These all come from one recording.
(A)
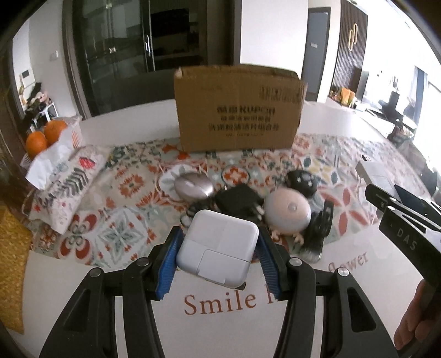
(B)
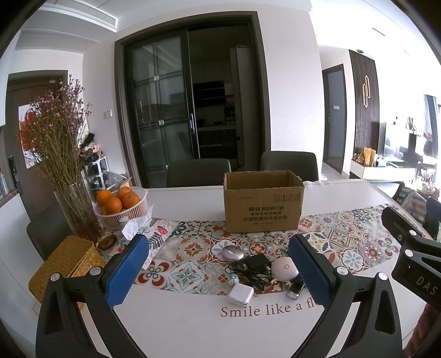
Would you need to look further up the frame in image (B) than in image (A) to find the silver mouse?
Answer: no
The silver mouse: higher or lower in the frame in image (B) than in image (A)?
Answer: lower
